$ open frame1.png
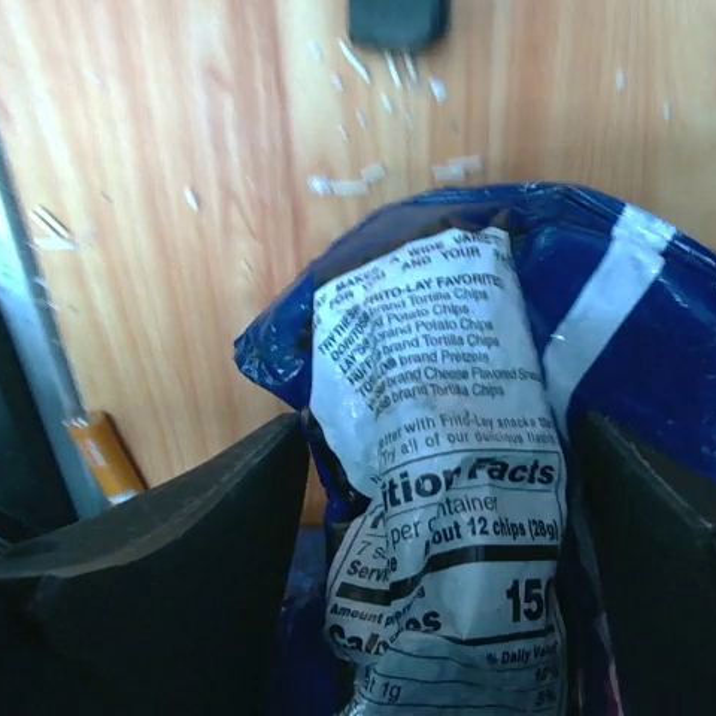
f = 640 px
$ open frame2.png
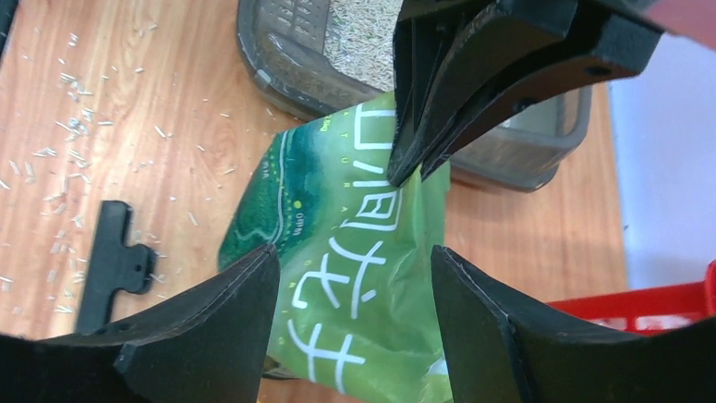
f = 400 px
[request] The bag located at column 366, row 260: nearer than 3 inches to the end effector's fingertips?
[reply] Yes
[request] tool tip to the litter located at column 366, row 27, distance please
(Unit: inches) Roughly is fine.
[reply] 14 inches
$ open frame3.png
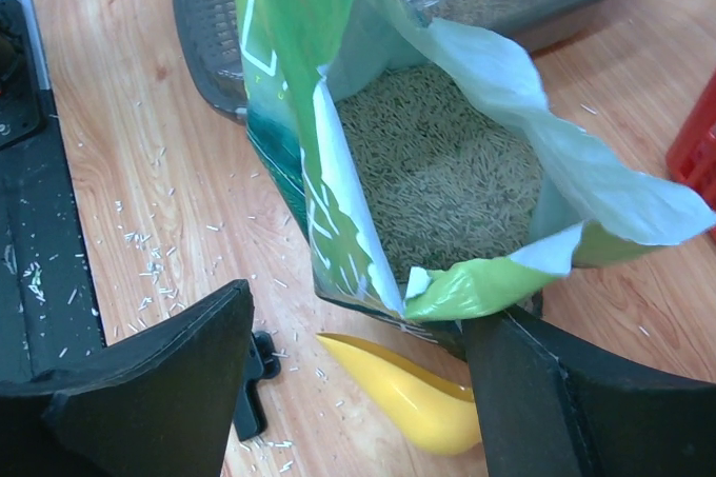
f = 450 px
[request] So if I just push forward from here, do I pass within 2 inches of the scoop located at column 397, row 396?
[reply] No
